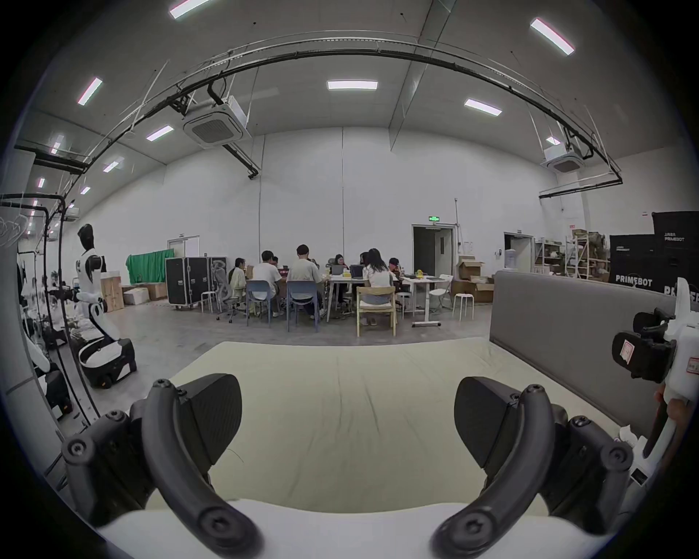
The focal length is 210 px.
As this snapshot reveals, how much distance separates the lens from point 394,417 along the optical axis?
0.656 m

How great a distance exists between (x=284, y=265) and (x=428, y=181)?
17.335 ft

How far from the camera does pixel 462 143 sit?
18.827 feet

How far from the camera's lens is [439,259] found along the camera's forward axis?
22.636 ft

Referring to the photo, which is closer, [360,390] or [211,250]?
[360,390]

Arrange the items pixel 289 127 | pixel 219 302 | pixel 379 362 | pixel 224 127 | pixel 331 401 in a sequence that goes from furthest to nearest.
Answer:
pixel 289 127
pixel 219 302
pixel 224 127
pixel 379 362
pixel 331 401

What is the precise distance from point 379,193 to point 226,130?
4548 mm

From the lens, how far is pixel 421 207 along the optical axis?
597.9cm

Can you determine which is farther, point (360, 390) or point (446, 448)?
point (360, 390)

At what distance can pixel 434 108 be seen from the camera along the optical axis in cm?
434.1

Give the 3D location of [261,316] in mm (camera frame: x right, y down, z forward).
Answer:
(-1786, 737, 3909)

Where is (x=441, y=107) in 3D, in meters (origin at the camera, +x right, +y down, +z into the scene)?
(2.668, -5.038, 4.262)

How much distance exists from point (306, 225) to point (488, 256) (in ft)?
20.321

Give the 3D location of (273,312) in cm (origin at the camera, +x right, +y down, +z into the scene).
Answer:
(-153.9, 65.8, 399.0)

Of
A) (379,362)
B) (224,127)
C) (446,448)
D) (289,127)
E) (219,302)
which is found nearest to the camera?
(446,448)

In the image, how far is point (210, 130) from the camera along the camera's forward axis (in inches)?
90.31

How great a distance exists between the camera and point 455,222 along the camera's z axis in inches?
238.26

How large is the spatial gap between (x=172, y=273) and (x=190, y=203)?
3.499 m

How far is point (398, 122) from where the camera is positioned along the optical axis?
4.517 m

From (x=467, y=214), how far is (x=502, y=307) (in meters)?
6.191

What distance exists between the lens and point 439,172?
19.239 ft

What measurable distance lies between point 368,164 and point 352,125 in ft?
5.174
